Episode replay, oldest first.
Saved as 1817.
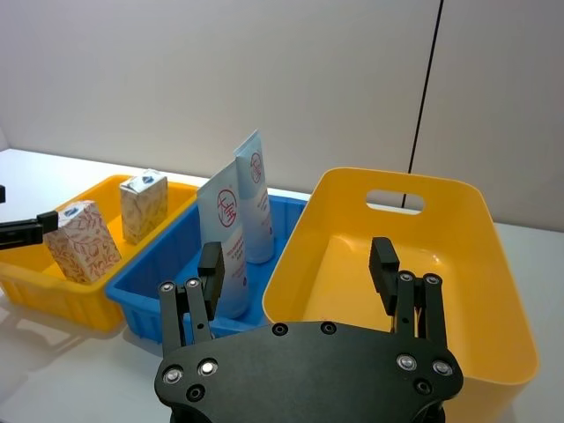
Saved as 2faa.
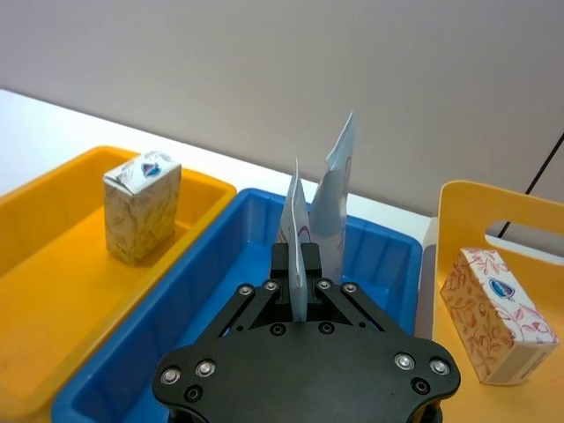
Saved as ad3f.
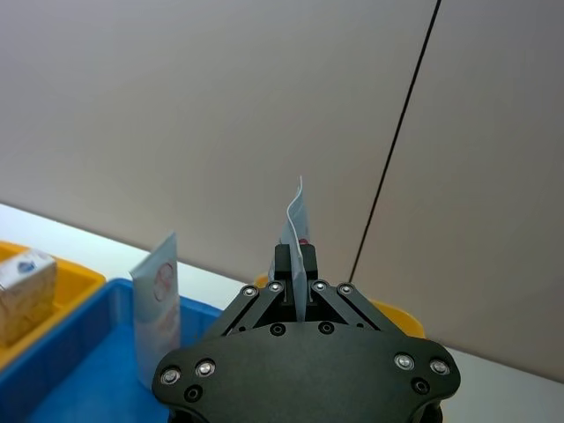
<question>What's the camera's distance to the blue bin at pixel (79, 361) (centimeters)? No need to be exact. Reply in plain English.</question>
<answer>Maybe 37 centimeters.</answer>
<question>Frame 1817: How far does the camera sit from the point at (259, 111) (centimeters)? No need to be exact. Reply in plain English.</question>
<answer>Its depth is about 59 centimeters.</answer>
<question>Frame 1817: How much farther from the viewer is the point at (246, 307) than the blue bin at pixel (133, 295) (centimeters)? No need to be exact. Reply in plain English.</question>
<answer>That's about 6 centimeters.</answer>
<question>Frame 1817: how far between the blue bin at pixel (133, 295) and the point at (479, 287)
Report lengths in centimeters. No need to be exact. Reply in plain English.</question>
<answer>Straight line: 33 centimeters.</answer>
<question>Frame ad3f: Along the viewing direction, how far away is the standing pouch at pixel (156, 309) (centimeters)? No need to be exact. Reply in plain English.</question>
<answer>31 centimeters.</answer>
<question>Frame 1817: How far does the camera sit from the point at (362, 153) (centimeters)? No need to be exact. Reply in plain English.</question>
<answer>Maybe 58 centimeters.</answer>
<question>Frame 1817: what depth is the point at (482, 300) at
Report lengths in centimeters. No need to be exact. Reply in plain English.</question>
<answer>Roughly 31 centimeters.</answer>
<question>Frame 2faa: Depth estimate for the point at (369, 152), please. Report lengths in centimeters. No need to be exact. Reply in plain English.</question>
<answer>Somewhere near 43 centimeters.</answer>
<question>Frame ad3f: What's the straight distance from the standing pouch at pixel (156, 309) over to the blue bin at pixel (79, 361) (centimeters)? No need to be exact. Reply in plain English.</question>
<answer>approx 14 centimeters</answer>
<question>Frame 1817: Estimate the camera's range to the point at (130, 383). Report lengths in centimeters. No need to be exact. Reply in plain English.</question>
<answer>It's 32 centimeters away.</answer>
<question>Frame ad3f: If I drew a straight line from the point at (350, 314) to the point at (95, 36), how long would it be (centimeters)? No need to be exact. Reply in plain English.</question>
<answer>50 centimeters or so.</answer>
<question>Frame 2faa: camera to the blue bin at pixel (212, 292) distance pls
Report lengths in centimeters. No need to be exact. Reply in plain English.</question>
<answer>29 centimeters, roughly.</answer>
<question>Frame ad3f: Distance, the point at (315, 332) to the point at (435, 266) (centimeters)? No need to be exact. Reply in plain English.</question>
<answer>Best guess: 40 centimeters.</answer>
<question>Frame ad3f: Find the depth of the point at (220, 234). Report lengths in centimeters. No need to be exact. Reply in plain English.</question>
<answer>54 centimeters or so.</answer>
